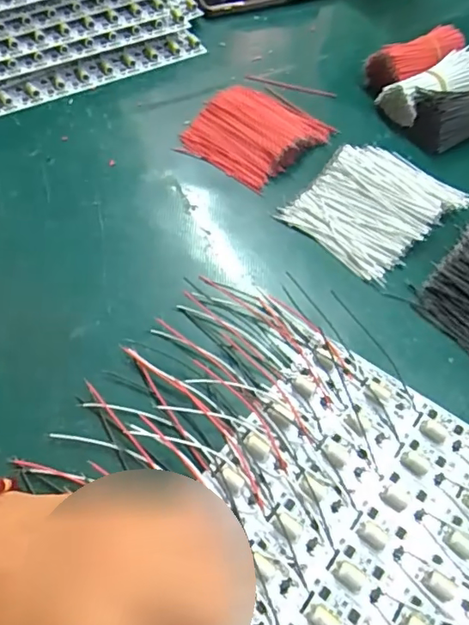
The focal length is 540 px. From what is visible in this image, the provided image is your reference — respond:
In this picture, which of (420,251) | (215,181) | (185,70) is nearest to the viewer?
(420,251)

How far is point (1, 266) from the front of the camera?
35.7cm

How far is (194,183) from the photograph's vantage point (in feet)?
1.326

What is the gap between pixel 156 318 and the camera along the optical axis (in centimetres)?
33.4

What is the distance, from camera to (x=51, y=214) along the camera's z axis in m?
0.383

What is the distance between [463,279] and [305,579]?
20.5 centimetres

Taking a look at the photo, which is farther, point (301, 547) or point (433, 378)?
point (433, 378)

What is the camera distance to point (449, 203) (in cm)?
38.0

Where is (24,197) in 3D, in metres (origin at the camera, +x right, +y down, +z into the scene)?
(-0.153, -0.085, 0.390)

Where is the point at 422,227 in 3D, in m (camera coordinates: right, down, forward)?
(0.127, -0.058, 0.362)

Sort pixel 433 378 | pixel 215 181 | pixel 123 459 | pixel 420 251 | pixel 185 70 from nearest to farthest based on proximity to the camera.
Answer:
1. pixel 123 459
2. pixel 433 378
3. pixel 420 251
4. pixel 215 181
5. pixel 185 70

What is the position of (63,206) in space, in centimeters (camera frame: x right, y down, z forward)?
(-12.5, -7.7, 38.8)

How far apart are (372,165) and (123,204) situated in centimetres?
18.5

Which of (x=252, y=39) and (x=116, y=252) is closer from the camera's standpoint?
(x=116, y=252)

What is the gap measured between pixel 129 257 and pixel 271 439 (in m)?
0.157

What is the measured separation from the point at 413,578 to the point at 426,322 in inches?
5.88

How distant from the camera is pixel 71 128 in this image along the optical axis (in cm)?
43.0

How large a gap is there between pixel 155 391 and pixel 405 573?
0.157 m

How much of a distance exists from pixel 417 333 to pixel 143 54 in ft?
1.148

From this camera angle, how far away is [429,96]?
41.0cm

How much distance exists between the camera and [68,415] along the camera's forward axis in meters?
0.298

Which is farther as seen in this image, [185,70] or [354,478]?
[185,70]

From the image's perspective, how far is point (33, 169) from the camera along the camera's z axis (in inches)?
15.97
